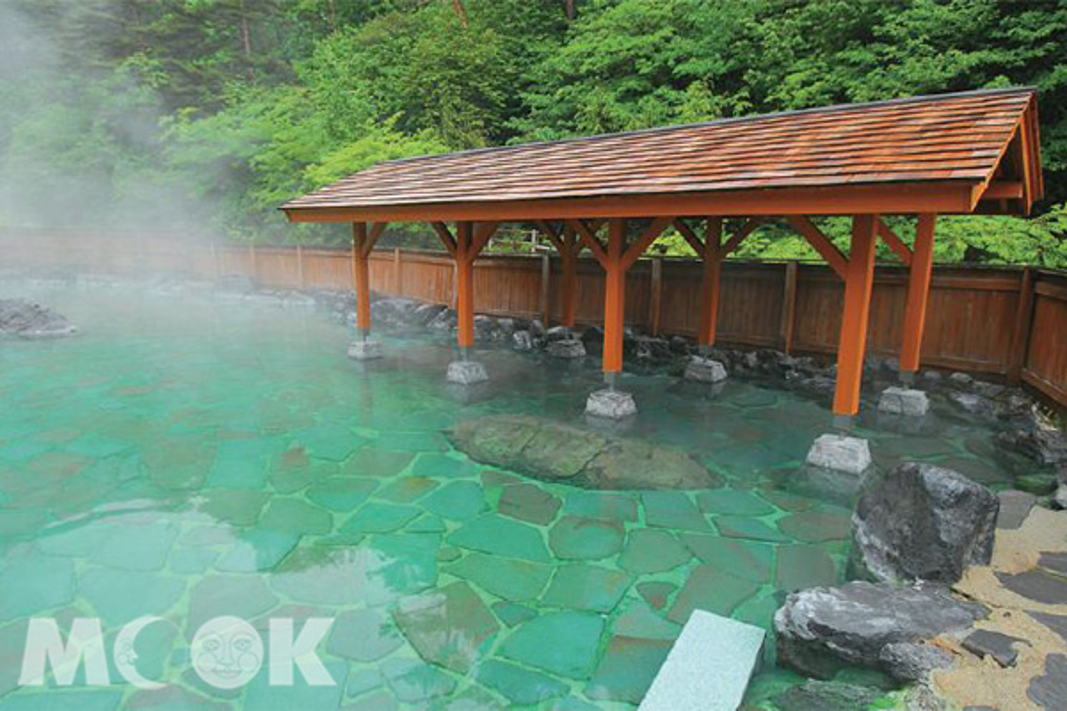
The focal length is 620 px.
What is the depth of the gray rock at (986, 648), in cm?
323.8
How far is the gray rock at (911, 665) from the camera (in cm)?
322.3
